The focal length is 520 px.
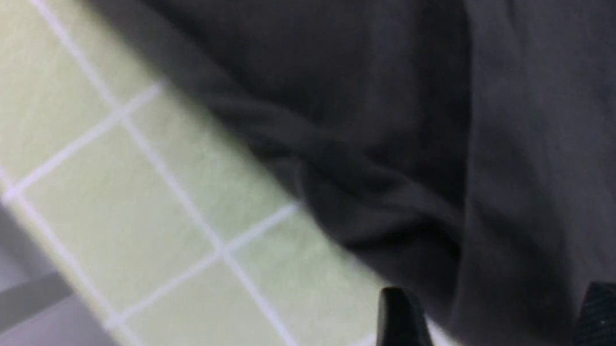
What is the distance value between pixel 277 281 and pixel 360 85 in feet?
0.201

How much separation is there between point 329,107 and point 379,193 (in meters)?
0.027

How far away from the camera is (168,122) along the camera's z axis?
142 millimetres

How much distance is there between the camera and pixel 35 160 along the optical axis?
145 millimetres

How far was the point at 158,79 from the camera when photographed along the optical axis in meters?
0.139

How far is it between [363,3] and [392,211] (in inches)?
2.17

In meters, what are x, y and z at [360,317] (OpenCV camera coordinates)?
(0.016, 0.043, 0.154)

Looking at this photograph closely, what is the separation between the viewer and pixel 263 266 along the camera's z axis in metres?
0.151

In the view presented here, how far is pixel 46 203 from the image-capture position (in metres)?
0.148

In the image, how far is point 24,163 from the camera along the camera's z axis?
146 mm

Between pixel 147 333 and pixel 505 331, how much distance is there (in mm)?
106

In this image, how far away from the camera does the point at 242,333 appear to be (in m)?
0.157

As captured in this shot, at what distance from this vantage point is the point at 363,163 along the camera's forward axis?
0.139 meters

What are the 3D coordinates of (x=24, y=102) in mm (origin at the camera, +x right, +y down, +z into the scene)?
(-76, -19, 142)

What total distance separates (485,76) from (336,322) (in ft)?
0.268

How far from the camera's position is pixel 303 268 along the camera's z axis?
15.1 centimetres

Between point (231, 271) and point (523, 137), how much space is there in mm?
90

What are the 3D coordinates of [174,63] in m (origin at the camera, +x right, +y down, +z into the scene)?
(-0.035, -0.029, 0.137)
